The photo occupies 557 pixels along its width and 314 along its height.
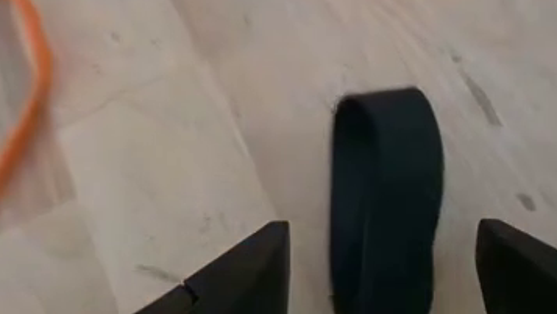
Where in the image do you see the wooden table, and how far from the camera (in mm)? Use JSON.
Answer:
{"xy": [222, 11], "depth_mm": 144}

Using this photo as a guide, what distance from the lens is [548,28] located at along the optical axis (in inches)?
4.93

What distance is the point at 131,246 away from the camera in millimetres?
136

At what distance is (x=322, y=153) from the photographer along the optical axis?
131 millimetres

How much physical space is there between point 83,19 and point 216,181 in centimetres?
6.4

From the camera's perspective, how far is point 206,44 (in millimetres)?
143

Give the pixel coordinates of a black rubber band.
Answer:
(381,208)

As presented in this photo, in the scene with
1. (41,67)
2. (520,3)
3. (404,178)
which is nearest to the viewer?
(404,178)

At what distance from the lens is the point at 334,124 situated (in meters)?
0.126

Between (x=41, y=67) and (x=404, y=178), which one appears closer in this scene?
(x=404, y=178)

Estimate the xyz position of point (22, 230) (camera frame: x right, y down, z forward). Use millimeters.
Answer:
(-68, 20, 143)

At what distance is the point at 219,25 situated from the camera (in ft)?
0.471

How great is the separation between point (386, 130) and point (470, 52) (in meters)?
0.039

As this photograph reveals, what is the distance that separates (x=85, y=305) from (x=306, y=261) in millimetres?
58

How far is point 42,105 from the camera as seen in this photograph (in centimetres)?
14.9

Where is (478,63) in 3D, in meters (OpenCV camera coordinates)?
(0.053, -0.025, 0.127)

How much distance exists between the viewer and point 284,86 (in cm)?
13.6

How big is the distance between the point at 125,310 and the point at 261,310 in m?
0.066

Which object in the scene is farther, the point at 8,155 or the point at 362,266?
the point at 8,155
